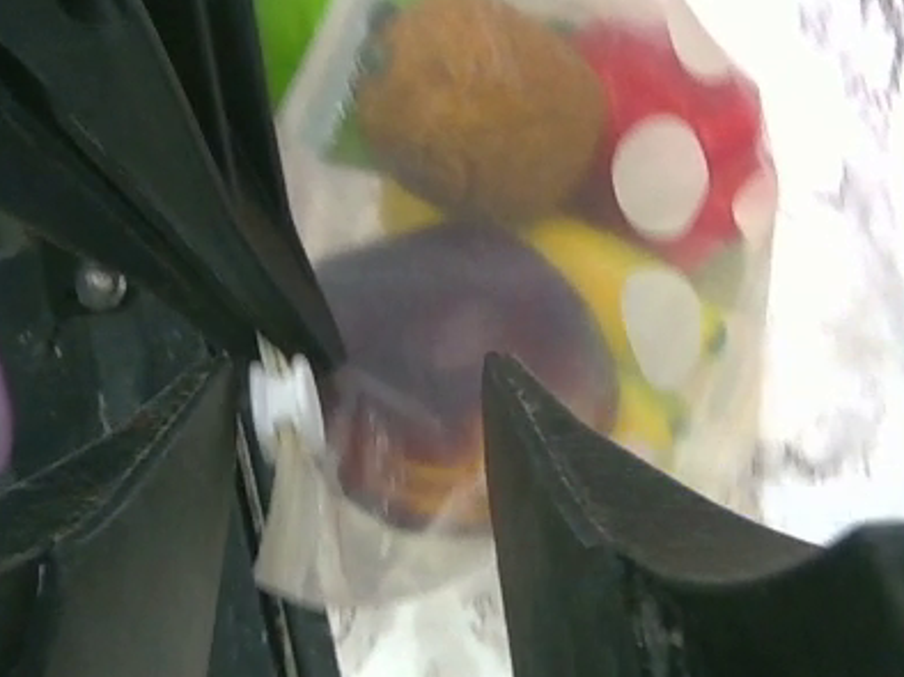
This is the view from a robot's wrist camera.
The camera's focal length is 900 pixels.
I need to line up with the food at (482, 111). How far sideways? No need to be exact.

With respect to the gripper tips, the lateral displacement of the food at (482, 111) is 0.03 m right.

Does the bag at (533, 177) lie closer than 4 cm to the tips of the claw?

nope

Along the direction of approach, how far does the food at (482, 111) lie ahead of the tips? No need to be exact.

To be level with the food at (482, 111), the gripper must still advance 0.07 m.

